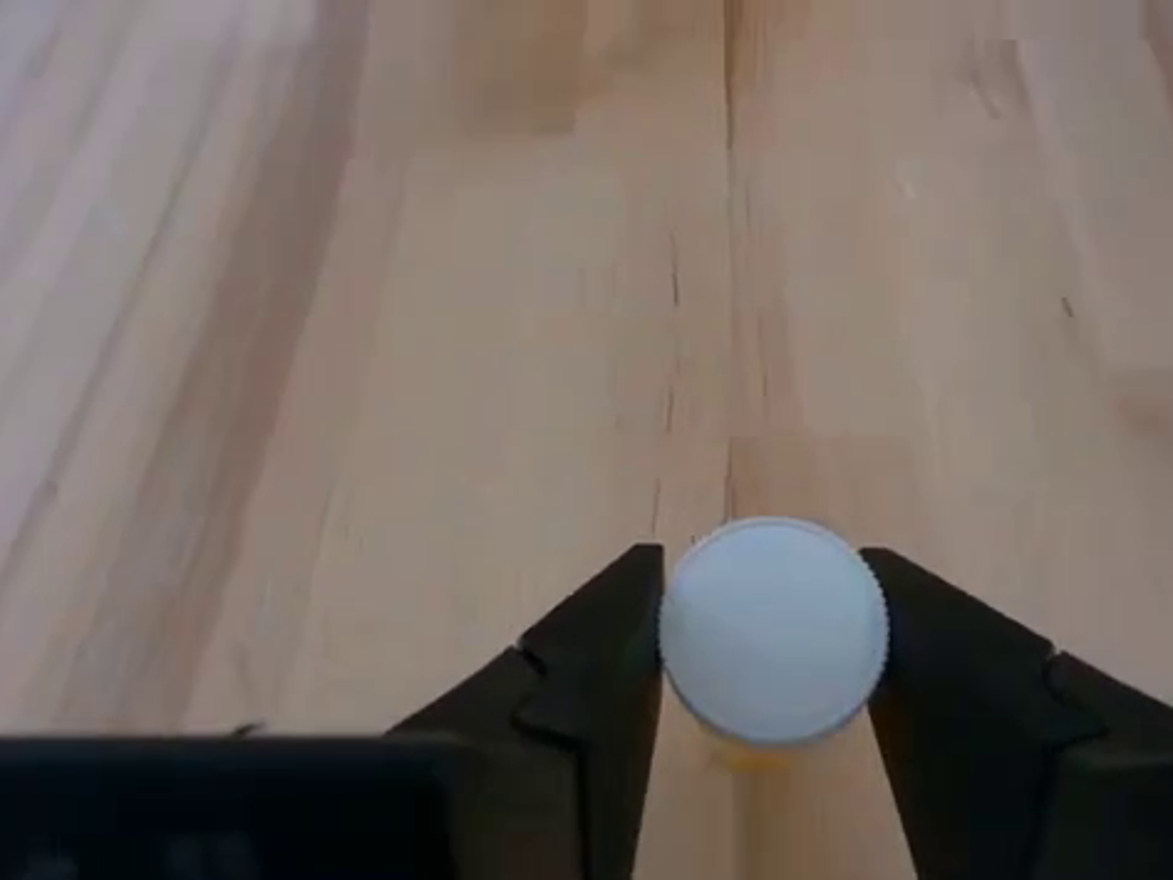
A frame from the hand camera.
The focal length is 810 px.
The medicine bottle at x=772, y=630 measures 3 centimeters across.
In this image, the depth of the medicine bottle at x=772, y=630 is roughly 9 centimeters.
